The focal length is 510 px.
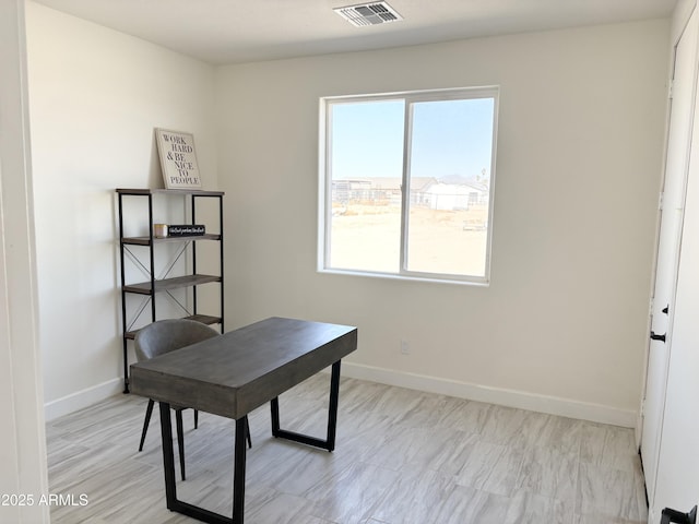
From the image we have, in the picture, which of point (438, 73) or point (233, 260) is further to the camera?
point (233, 260)

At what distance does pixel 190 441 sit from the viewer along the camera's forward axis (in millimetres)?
3154

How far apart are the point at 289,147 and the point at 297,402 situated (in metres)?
2.12

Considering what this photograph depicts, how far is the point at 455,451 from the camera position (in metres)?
3.08

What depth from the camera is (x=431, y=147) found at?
3965mm

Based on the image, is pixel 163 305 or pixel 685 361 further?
pixel 163 305

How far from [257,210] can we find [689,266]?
341 centimetres

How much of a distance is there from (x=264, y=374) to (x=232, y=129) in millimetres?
3000

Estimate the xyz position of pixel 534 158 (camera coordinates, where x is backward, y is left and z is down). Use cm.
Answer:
(-354, -129, -72)

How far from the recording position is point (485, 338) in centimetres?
382

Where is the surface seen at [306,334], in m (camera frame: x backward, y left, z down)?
(-2.90, 0.25, 0.41)

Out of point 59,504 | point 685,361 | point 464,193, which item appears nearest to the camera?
point 685,361

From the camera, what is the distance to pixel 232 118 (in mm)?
4602

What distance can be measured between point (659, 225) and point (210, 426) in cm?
315

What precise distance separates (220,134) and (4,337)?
4434 mm

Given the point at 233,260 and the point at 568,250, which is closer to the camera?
the point at 568,250

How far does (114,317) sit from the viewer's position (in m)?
3.87

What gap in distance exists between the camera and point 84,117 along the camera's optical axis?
139 inches

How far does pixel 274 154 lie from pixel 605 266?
2.77 meters

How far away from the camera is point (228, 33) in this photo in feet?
12.0

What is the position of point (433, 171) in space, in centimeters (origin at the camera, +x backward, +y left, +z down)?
(-398, -65, -71)

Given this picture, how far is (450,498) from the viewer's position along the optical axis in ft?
8.50

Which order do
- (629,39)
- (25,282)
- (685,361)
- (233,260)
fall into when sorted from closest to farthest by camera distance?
(25,282)
(685,361)
(629,39)
(233,260)
